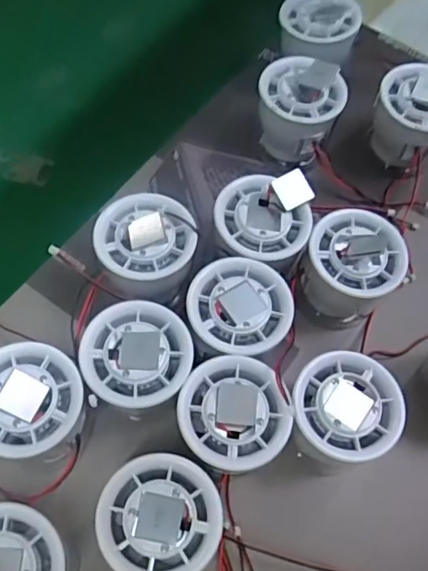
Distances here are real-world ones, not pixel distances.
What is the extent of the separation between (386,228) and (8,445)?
0.240 metres

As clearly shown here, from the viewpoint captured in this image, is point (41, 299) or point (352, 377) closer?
point (352, 377)

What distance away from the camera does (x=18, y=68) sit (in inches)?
17.16

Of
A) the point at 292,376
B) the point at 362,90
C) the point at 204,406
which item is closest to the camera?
the point at 204,406

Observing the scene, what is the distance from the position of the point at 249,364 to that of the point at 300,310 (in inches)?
3.14

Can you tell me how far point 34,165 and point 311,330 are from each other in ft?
0.773

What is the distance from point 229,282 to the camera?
1.011 ft

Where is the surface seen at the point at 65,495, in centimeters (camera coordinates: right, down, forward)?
(-8.3, 11.7, 30.0)

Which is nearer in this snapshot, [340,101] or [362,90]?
[340,101]

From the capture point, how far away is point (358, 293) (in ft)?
1.041

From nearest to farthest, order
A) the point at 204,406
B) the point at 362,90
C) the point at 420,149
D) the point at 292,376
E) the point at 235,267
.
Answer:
the point at 204,406 → the point at 235,267 → the point at 292,376 → the point at 420,149 → the point at 362,90

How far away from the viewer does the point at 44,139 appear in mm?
492

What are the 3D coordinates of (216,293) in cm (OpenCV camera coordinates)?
(0.1, 0.4, 30.6)

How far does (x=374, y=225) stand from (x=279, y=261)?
6.3 centimetres

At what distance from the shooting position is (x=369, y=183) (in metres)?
0.422

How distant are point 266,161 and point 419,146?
105 mm

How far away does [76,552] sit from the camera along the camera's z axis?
11.41 inches

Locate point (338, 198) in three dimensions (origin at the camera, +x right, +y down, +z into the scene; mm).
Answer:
(90, -62, 407)

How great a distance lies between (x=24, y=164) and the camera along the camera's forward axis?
417 millimetres

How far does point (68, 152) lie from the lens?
51.0 centimetres

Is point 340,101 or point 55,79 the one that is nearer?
point 340,101

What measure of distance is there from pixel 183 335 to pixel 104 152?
0.292 m

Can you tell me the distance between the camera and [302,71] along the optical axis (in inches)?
14.95
